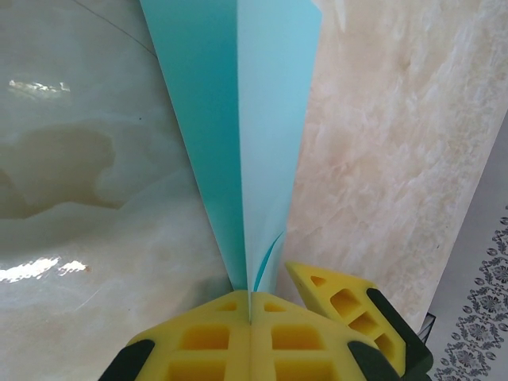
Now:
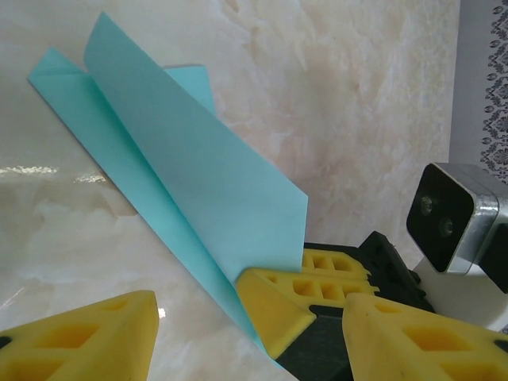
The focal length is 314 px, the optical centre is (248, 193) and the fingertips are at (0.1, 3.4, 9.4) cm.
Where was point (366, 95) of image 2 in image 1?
[415, 79]
